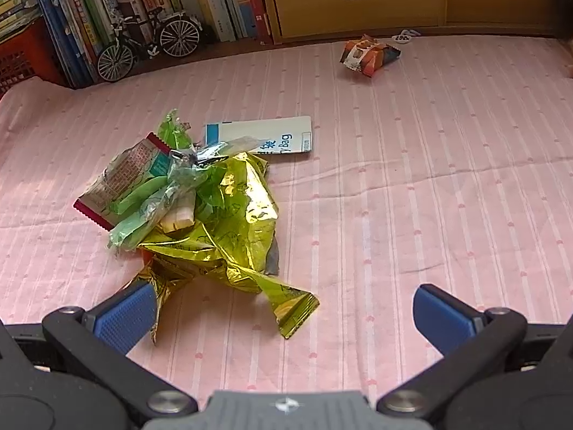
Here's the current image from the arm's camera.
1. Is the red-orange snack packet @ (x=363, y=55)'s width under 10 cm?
Yes
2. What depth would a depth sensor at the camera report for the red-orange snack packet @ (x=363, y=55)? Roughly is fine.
48 cm
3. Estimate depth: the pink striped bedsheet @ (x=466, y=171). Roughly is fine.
37 cm
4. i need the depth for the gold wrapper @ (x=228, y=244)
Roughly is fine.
33 cm
